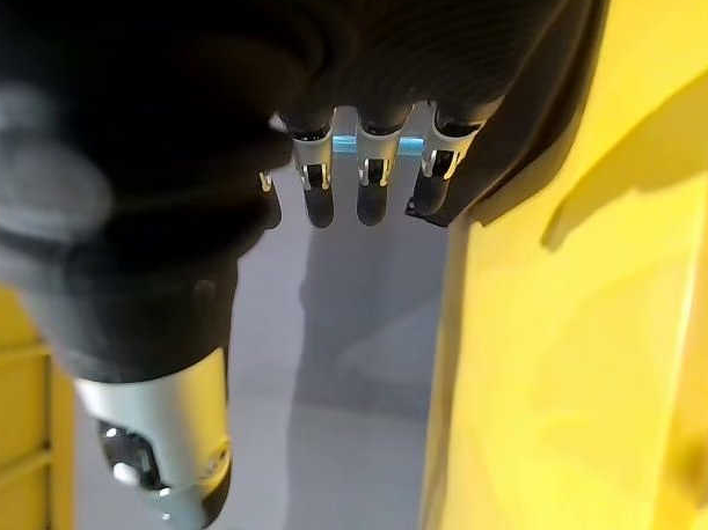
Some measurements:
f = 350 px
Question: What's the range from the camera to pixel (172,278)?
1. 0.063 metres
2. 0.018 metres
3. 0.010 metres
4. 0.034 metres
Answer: 1. 0.063 metres

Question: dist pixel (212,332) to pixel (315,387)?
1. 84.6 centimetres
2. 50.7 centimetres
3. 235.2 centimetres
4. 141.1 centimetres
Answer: 1. 84.6 centimetres

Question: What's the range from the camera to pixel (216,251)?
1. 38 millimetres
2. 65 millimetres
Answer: 2. 65 millimetres

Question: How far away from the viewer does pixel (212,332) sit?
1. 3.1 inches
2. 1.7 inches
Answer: 1. 3.1 inches

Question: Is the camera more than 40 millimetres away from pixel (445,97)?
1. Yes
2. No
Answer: 1. Yes

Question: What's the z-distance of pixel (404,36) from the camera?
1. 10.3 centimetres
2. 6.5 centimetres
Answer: 2. 6.5 centimetres

